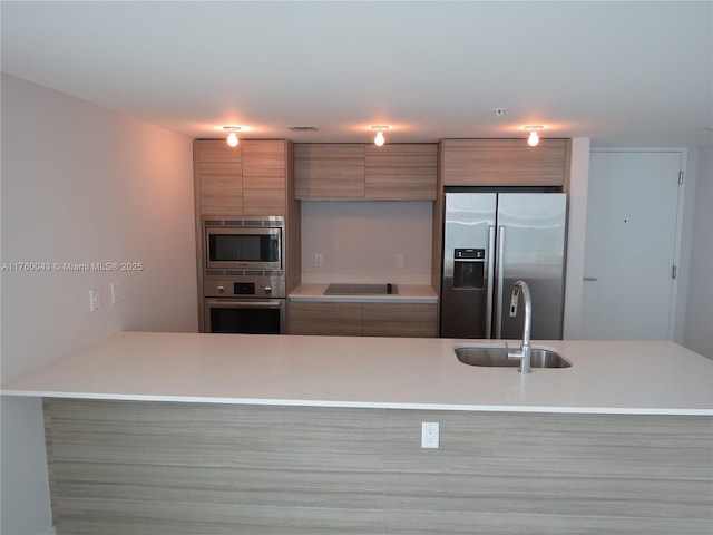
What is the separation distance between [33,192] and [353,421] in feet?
5.47

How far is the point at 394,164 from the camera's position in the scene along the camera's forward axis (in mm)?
3986

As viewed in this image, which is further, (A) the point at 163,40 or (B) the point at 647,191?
(B) the point at 647,191

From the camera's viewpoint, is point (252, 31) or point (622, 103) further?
point (622, 103)

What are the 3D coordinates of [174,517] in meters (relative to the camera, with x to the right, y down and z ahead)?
(-0.78, 1.08, 2.10)

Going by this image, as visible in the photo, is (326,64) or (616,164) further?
(616,164)

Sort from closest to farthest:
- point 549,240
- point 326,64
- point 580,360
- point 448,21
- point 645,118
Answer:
point 448,21 < point 326,64 < point 580,360 < point 645,118 < point 549,240

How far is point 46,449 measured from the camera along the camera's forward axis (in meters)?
2.14

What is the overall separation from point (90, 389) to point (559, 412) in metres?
1.85

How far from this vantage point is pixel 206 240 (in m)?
3.89

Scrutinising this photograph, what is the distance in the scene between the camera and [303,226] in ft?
14.6

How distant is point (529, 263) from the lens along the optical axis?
3.65m

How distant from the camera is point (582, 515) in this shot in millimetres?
1979

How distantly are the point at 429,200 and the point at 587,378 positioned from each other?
2.29 meters

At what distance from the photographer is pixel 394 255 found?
14.6ft

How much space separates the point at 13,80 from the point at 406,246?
311 cm

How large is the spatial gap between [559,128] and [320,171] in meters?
1.82

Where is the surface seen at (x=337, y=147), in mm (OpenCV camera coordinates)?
(-159, -975, 3984)

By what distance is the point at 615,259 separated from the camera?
4262 millimetres

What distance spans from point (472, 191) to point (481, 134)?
1.68ft

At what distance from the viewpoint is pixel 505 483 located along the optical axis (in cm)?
199

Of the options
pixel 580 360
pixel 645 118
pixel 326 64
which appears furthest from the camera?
pixel 645 118

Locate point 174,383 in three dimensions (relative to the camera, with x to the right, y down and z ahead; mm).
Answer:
(-748, 478, 2010)
